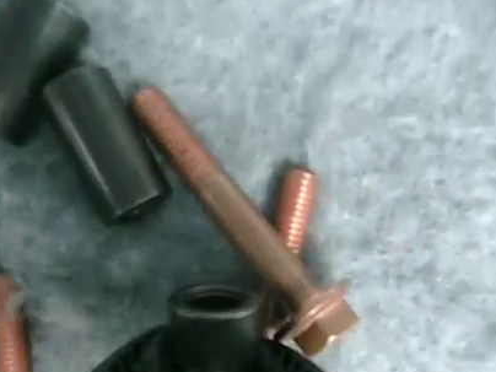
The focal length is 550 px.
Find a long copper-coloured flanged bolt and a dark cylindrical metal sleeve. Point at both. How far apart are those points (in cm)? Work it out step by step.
Long copper-coloured flanged bolt: pixel (325, 317), depth ≈ 12.2 cm
Dark cylindrical metal sleeve: pixel (124, 178), depth ≈ 12.5 cm
Gap in the image plane ≈ 5.5 cm
Depth gap = 12.5 − 12.2 = 0.3 cm
Total distance = √(gap in the image plane² + depth gap²) = √(5.5² + 0.3²) = 5.5 cm
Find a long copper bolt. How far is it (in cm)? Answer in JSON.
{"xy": [6, 325], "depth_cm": 13.6}
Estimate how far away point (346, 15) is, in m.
0.133
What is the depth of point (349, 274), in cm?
13.6
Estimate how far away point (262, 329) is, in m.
0.115
